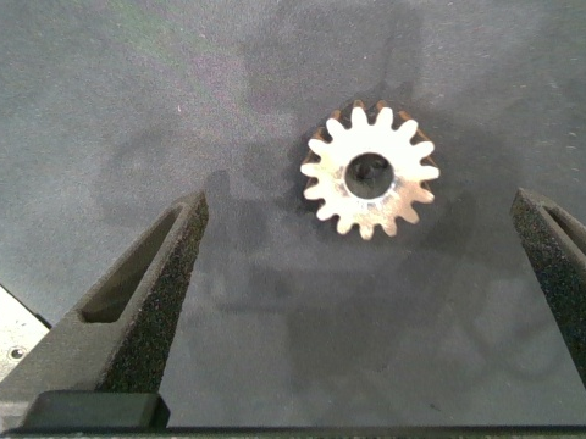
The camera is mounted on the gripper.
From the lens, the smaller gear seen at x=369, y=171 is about 12.9 cm away.
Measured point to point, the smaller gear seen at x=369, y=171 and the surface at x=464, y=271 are 6.3 cm apart.
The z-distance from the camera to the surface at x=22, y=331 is 27.6 cm.
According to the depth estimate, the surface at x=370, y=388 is 18.4 cm from the camera.
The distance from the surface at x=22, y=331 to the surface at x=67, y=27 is 21.9 cm.
